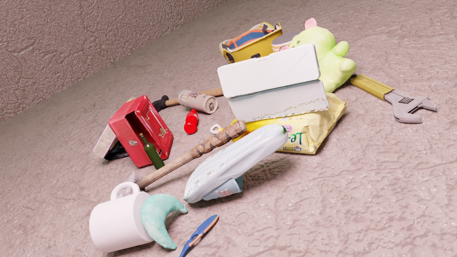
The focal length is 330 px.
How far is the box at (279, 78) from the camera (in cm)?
63.7
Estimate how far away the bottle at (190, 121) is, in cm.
96.5
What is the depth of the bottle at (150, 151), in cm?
80.3
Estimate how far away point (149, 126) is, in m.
0.827
